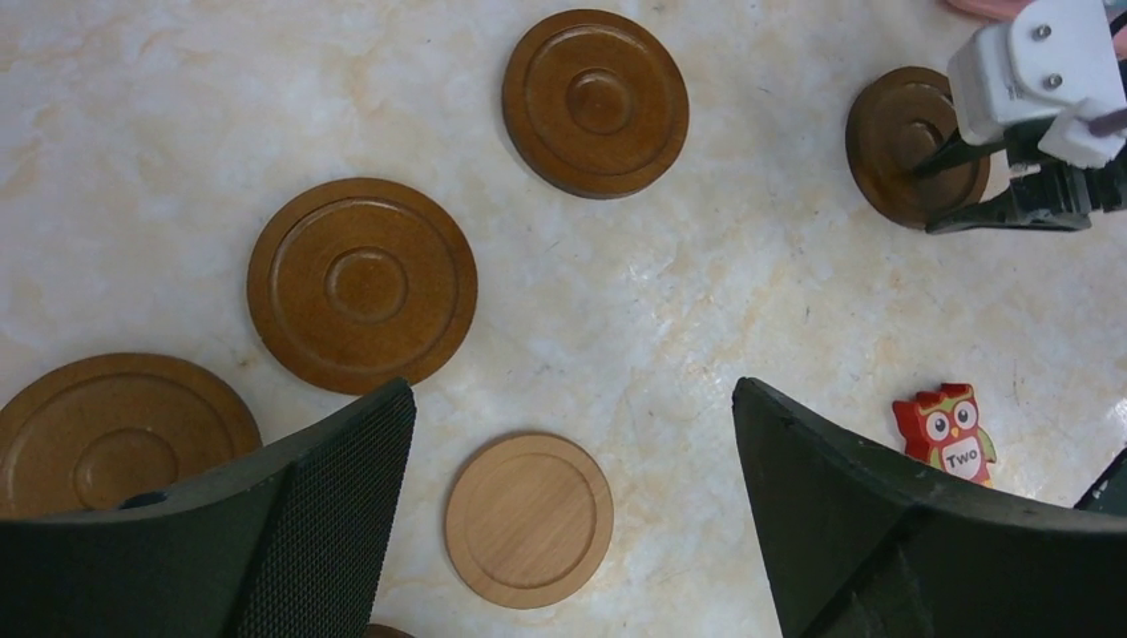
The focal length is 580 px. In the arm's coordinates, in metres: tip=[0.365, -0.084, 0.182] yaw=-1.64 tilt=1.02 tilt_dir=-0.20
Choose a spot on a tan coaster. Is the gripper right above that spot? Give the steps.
Tan coaster: pixel (597, 99)
Spot straight below the gripper: (508, 397)
Offset right in the image ≈ 0.047 m
Offset up in the image ≈ 0.170 m
Image right, in the arm's axes = (cos(yaw), sin(yaw)) = (cos(-1.64), sin(-1.64)) = (-0.069, -0.998)
Image up, in the arm's axes = (-sin(yaw), cos(yaw)) = (0.998, -0.069)
Move = offset right × image right + offset up × image up = 0.047 × (-0.069, -0.998) + 0.170 × (0.998, -0.069) = (0.166, -0.059) m
New position = tip + move = (0.365, -0.084) + (0.166, -0.059) = (0.531, -0.143) m
Distance to move = √(0.166² + (-0.059)²) = 0.176 m
Lined up (within 0.02 m)? 0.176 ≥ 0.02, so no
